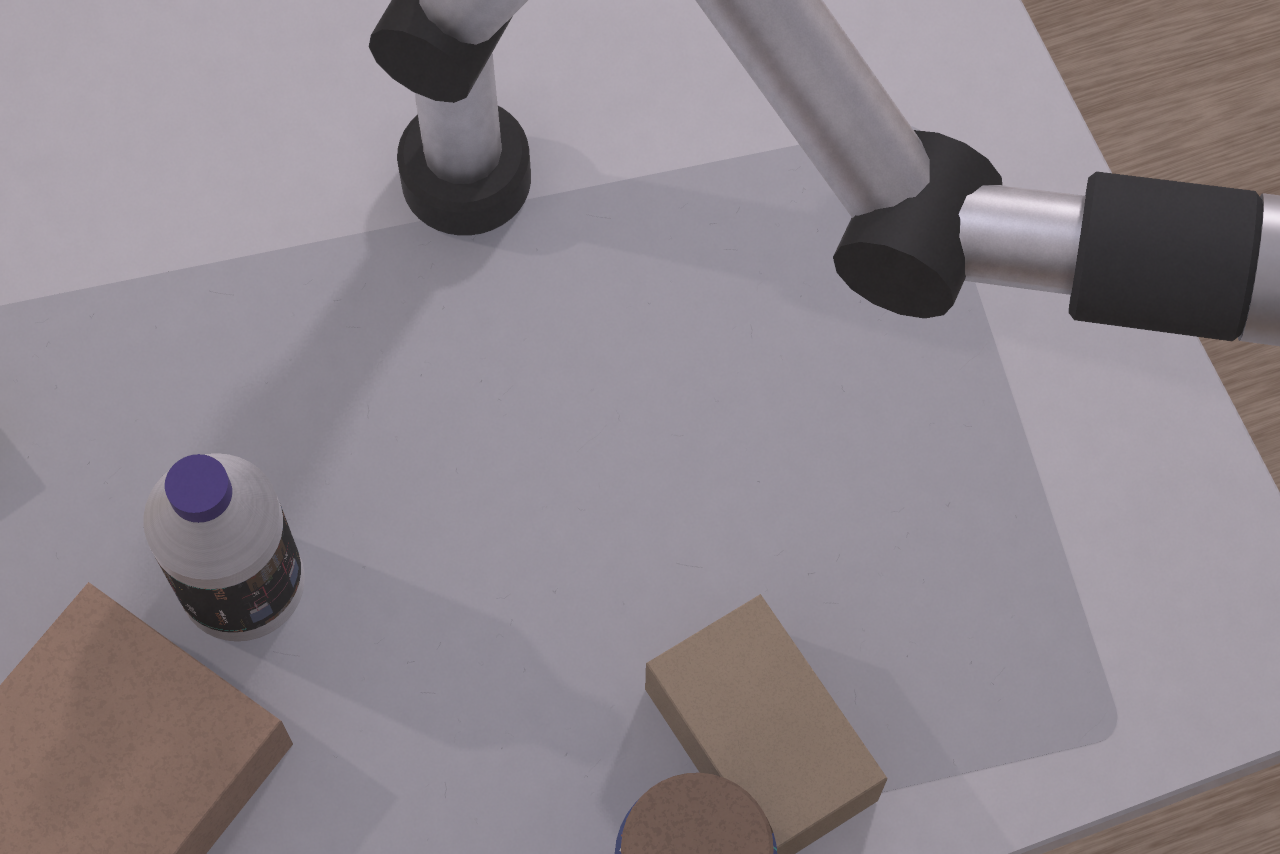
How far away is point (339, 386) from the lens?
1230 millimetres

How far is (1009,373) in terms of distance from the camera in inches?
48.71

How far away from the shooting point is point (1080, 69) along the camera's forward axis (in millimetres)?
2097

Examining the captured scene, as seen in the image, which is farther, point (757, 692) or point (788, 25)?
point (757, 692)

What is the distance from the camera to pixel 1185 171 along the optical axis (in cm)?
205.4

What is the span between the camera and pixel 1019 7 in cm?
133.4

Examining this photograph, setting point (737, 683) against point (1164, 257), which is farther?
point (737, 683)

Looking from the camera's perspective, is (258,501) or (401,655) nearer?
(258,501)

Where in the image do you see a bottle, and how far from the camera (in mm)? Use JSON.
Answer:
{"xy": [225, 546], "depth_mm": 1076}

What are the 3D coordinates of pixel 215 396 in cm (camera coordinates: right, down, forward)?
(-23.3, -1.7, 122.7)

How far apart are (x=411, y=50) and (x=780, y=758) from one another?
39.5 centimetres

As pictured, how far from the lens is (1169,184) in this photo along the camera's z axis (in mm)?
956

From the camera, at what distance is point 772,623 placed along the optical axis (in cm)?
112.8

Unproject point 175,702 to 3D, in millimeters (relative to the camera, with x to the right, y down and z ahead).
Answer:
(-231, 137, 1112)

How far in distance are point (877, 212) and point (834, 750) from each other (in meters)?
0.29

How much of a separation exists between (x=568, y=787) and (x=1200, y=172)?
114.5cm

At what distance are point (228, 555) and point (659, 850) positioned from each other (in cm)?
25.3

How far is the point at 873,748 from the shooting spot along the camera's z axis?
1151 mm
